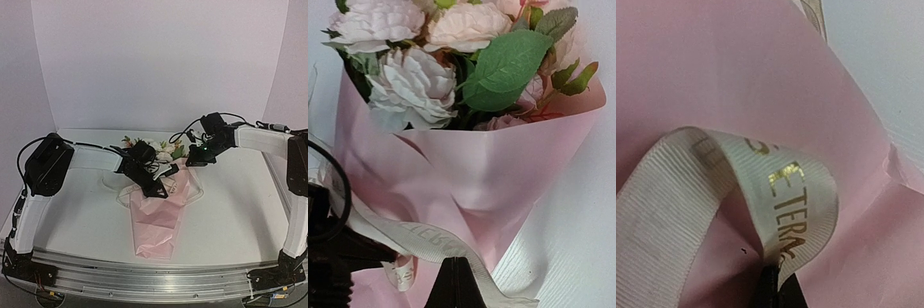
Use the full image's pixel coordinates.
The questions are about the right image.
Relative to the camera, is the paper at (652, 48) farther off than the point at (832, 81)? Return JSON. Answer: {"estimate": false}
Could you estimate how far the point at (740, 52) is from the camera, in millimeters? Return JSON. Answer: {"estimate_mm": 131}
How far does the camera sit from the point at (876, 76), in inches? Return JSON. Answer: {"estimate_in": 6.1}
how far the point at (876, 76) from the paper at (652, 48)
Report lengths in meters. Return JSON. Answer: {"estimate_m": 0.130}
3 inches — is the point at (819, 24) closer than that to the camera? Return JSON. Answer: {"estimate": false}
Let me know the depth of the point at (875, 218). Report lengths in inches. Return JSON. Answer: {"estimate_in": 5.2}
